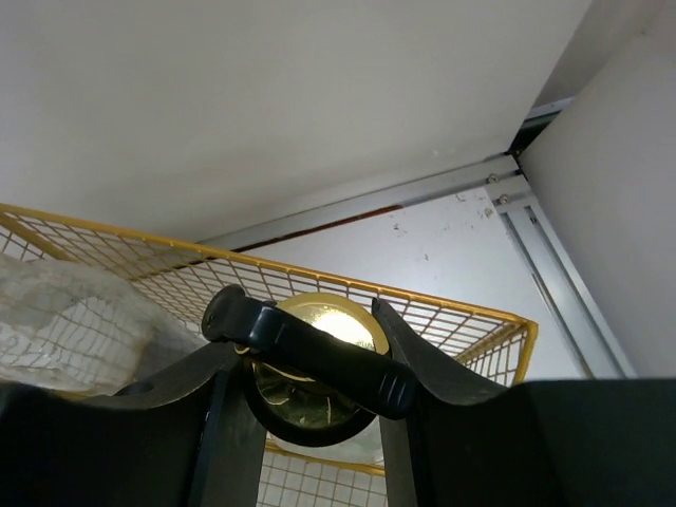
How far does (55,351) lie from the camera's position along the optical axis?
16.7 cm

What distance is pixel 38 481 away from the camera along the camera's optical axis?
0.122 ft

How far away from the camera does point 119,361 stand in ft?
0.655

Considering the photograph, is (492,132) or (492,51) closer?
(492,51)

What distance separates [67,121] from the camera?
0.273 metres

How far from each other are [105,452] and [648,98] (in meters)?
0.464

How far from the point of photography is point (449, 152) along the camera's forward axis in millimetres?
470

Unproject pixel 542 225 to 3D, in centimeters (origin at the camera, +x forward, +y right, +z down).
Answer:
(47.4, 23.1, -3.5)

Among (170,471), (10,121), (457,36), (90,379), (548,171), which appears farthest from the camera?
(548,171)

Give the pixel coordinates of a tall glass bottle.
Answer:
[317, 322]

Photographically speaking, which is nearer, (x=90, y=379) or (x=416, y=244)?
(x=90, y=379)

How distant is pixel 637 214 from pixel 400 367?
0.407 m

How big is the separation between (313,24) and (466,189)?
284mm

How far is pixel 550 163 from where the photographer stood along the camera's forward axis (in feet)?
1.572

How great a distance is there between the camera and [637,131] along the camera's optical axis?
14.74 inches

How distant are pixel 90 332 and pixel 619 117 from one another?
1.505 ft

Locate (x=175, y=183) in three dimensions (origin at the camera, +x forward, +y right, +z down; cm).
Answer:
(36.0, -14.2, -6.3)

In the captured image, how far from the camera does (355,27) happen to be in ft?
0.927
